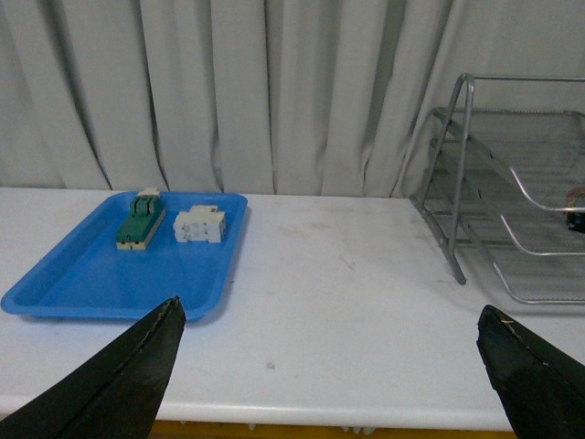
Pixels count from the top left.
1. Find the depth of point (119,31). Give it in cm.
58.9 centimeters
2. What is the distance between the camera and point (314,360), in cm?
40.7 centimeters
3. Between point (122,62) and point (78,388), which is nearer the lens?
Point (78,388)
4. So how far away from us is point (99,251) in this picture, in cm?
58.0 centimeters
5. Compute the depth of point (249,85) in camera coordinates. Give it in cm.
62.6 centimeters
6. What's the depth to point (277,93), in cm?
64.6 centimeters
